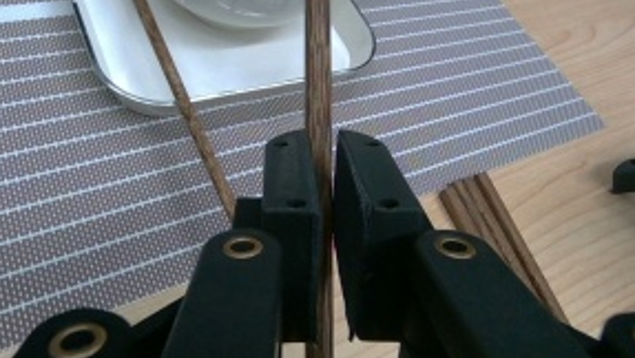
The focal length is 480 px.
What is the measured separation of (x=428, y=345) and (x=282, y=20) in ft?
0.617

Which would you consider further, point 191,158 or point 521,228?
point 521,228

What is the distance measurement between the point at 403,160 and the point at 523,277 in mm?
79

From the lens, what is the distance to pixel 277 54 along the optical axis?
0.258 metres

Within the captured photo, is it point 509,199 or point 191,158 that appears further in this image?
point 509,199

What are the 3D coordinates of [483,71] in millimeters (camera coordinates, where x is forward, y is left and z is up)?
(314, -105, 69)

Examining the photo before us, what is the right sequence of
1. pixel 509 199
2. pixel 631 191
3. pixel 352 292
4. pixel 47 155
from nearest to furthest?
pixel 352 292 < pixel 47 155 < pixel 509 199 < pixel 631 191

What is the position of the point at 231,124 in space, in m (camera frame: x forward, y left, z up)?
(0.229, 0.042, 0.026)

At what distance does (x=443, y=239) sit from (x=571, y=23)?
1.230 ft

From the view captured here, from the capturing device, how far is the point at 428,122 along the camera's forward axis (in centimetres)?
27.4

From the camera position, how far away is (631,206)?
296 millimetres

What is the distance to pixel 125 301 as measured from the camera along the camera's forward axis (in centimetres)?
17.6

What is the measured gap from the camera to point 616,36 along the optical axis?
0.393 metres

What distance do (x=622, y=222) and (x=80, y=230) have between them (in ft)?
0.936

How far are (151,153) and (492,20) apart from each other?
0.261m

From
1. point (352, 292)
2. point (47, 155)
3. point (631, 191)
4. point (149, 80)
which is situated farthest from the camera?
point (631, 191)

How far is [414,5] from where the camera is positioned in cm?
32.6

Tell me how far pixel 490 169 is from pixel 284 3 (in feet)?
0.475

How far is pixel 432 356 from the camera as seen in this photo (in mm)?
75

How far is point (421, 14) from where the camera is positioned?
32.4 cm

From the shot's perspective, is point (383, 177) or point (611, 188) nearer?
point (383, 177)

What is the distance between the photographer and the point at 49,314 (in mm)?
165

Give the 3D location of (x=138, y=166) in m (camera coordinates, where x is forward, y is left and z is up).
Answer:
(0.203, 0.078, 0.005)
